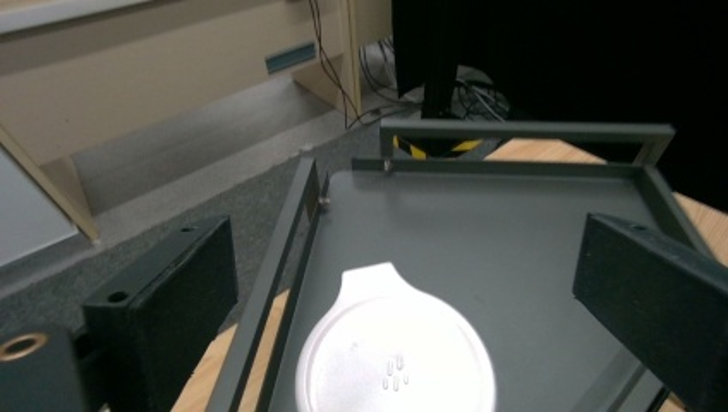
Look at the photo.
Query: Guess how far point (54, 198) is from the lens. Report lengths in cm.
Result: roughly 131.4 cm
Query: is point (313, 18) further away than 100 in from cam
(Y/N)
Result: N
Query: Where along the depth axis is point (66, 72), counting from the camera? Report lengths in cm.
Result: roughly 118.0 cm
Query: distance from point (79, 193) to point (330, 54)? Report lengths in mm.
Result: roughly 1273 mm
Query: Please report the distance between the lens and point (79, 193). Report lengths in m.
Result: roughly 1.620 m
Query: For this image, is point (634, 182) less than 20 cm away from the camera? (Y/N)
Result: N
